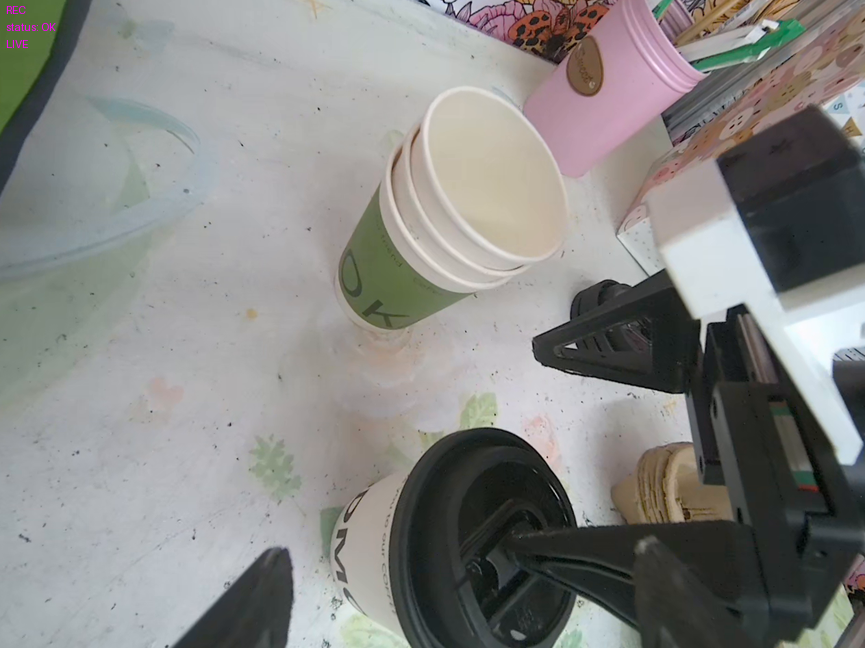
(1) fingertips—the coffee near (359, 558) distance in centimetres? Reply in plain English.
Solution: Estimated at 13.4 cm.
